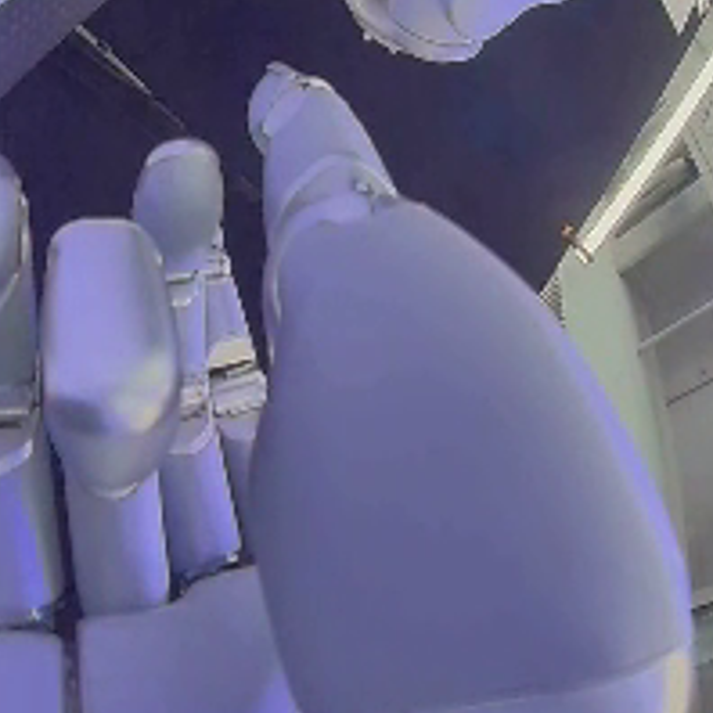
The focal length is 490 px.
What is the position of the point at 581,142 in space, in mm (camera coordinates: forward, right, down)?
(1117, 582, -422)

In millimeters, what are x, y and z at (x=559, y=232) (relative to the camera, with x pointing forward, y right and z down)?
(1254, 562, -261)

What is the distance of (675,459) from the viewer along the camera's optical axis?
108.56 inches

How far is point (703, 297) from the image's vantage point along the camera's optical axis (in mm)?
2625

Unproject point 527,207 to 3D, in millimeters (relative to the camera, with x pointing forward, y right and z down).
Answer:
(1200, 450, -303)

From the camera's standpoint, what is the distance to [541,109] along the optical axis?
3.482 feet

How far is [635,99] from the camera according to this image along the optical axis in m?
1.063

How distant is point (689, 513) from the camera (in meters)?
2.574

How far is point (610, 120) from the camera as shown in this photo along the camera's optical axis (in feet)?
3.578

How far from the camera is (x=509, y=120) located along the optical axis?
3.514ft

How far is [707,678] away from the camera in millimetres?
1724

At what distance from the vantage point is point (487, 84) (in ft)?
3.342
